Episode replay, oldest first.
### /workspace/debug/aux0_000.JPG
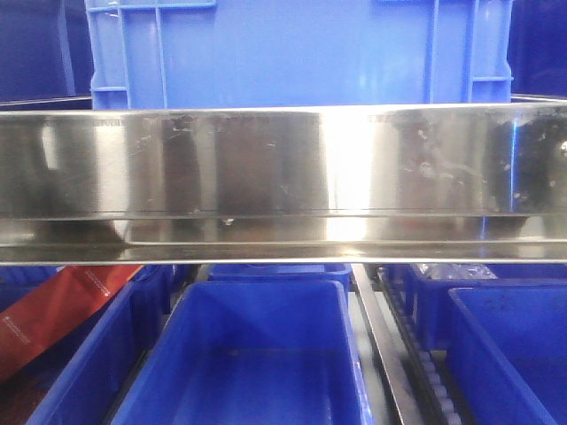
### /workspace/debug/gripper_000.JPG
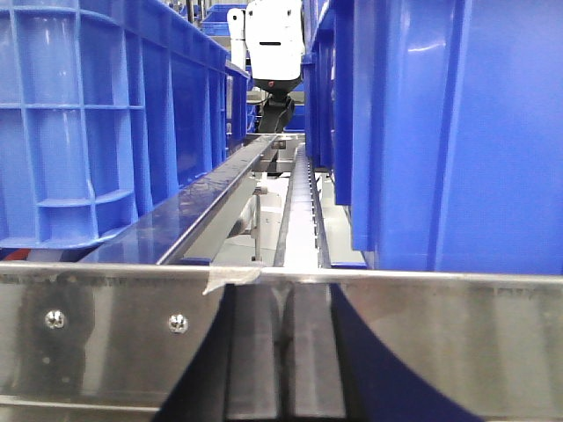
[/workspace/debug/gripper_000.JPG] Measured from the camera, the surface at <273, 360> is 8.1 cm away.
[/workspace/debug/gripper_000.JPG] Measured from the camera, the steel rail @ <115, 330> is 19.9 cm away.
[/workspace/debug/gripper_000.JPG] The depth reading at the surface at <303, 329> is 8.9 cm.
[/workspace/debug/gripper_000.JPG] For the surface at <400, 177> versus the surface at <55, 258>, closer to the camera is the surface at <400, 177>.
